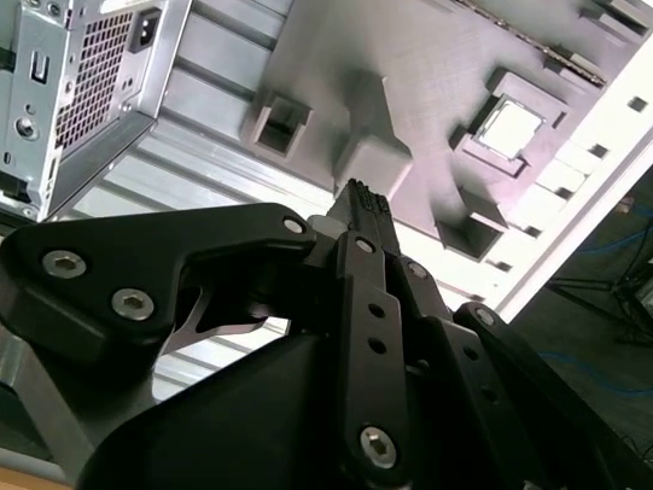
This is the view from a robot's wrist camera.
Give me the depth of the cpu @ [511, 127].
33 centimeters

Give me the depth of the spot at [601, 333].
155 centimeters

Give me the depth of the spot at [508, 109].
33 centimeters

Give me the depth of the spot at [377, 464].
6 centimeters

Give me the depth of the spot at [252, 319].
11 centimeters

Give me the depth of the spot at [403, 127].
35 centimeters

